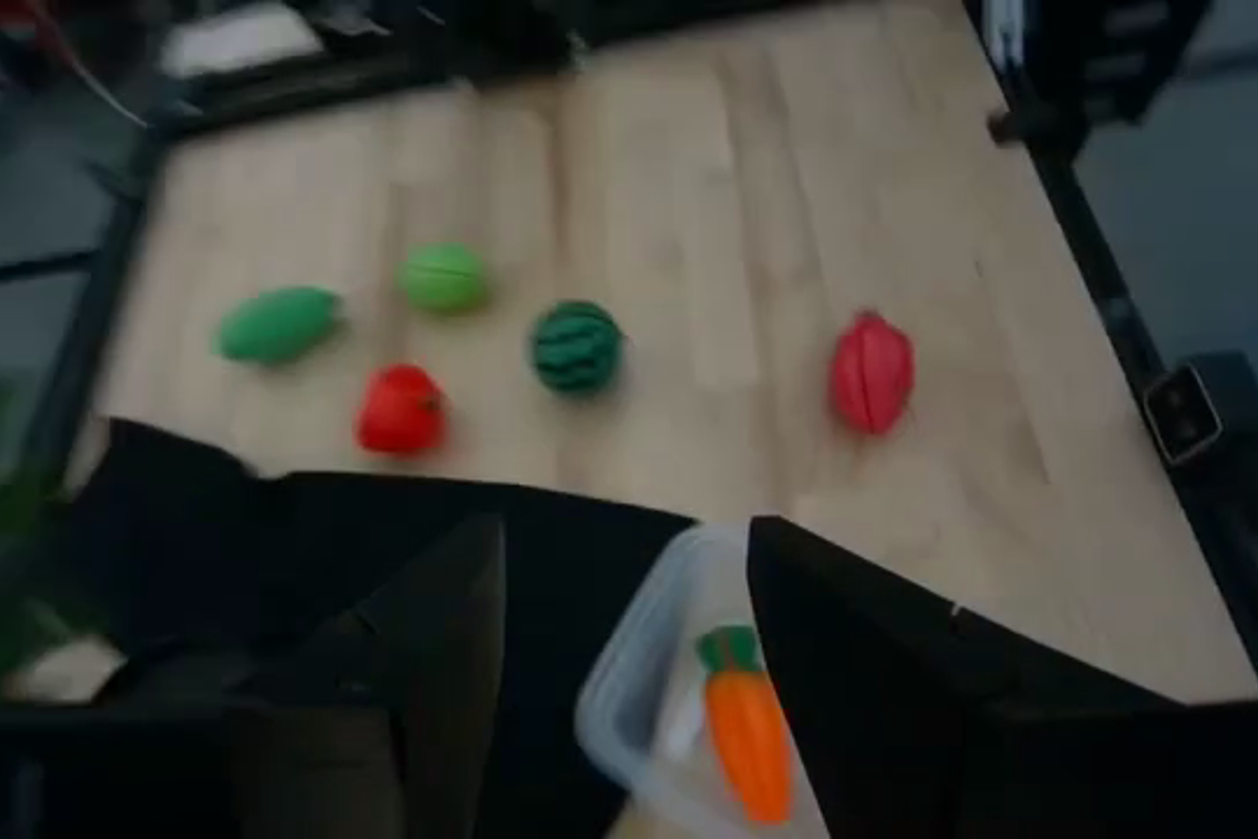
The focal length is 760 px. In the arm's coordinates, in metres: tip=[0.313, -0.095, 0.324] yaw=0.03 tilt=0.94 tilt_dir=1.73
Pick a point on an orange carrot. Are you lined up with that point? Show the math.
Orange carrot: at (746, 718)
Going straight down, the gripper lands at: (699, 793)
Gap right in the picture ≈ 0.025 m
Gap up in the picture ≈ 0.036 m
Picture right, in the arm's axes = (cos(yaw), sin(yaw)) = (cos(0.03), sin(0.03)) = (1.000, 0.030)
Picture up, in the arm's axes = (-sin(yaw), cos(yaw)) = (-0.030, 1.000)
Move = gap right × picture right + gap up × picture up = 0.025 × (1.000, 0.030) + 0.036 × (-0.030, 1.000) = (0.024, 0.037) m
Target = tip + move = (0.313, -0.095) + (0.024, 0.037) = (0.337, -0.058) m
Distance to move = √(0.024² + 0.037²) = 0.044 m
Lined up (within 0.02 m)? 0.044 ≥ 0.02, so no
